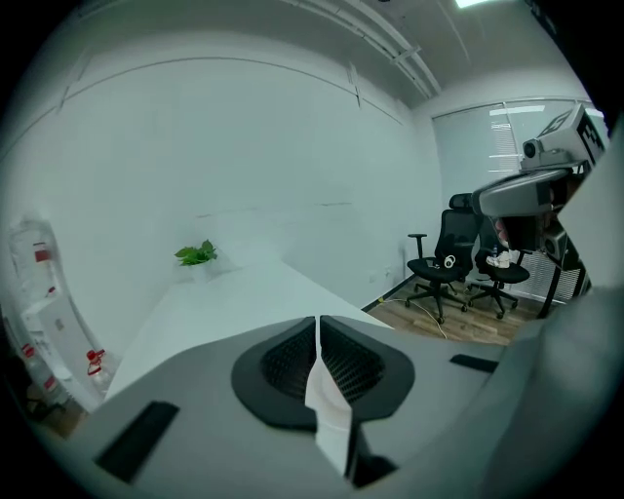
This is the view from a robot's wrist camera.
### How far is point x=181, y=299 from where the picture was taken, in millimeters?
From the viewpoint of this photo, point x=181, y=299 is 425 mm away.

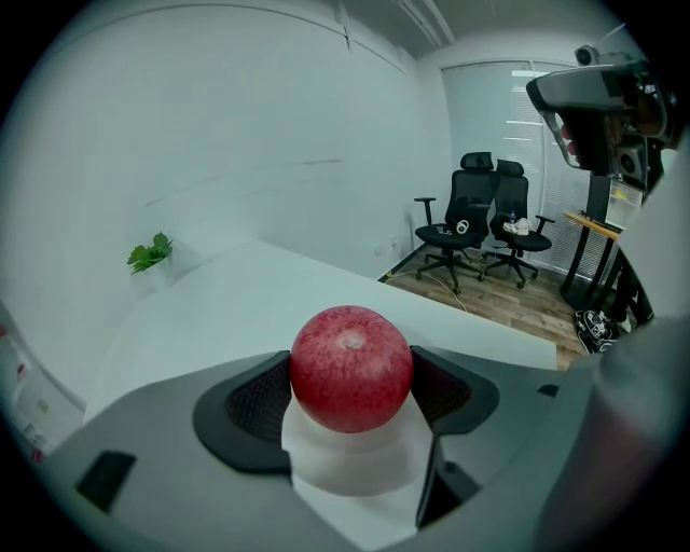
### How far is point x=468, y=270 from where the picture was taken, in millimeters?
From the viewpoint of this photo, point x=468, y=270 is 1338 mm away.

